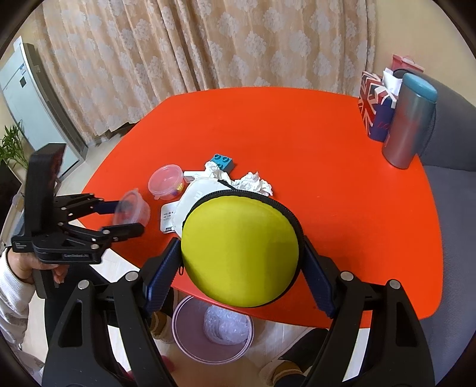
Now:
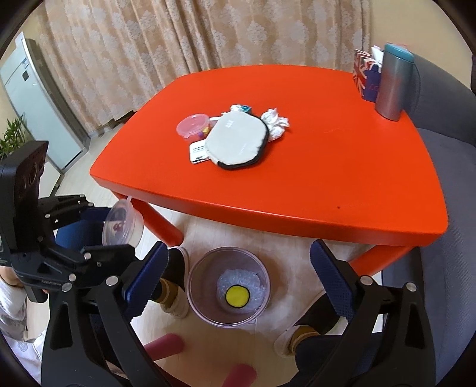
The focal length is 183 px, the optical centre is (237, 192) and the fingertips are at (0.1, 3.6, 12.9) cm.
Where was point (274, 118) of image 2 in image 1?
[255, 184]
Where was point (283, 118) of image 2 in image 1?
[266, 184]
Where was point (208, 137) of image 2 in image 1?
[179, 203]
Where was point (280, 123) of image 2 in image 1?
[262, 189]
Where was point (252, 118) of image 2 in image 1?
[224, 189]
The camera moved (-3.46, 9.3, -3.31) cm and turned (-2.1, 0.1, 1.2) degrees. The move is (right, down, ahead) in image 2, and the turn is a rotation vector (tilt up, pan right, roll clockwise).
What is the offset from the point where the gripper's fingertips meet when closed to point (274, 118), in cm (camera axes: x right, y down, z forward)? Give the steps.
Same point in image 1: (255, 184)
Lens distortion: too large to triangulate
Depth ≈ 25.6 cm
Right of the camera ≈ 5.5 cm
Down from the camera ≈ -11.2 cm
From the fingertips = (right, down, depth) − fingertips = (5.5, -11.2, 25.6) − (0.1, 3.6, 12.9) = (5.4, -14.8, 12.7) cm
Between the fingers? no
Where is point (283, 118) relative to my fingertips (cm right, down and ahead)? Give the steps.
Same point in image 1: (266, 184)
Lens distortion: too large to triangulate
Depth ≈ 25.6 cm
Right of the camera ≈ 6.9 cm
Down from the camera ≈ -11.2 cm
From the fingertips = (right, down, depth) − fingertips = (6.9, -11.2, 25.6) − (0.1, 3.6, 12.9) = (6.8, -14.8, 12.7) cm
Between the fingers? no
